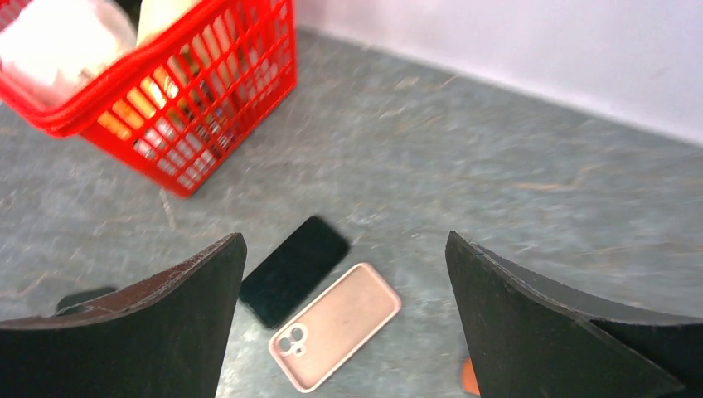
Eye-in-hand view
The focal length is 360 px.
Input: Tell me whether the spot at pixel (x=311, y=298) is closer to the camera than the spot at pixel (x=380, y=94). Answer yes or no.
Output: Yes
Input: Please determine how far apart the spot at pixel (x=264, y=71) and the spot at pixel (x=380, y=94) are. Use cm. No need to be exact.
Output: 19 cm
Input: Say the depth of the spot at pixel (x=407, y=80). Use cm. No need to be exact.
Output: 58 cm
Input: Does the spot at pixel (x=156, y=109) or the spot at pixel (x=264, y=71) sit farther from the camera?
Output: The spot at pixel (x=264, y=71)
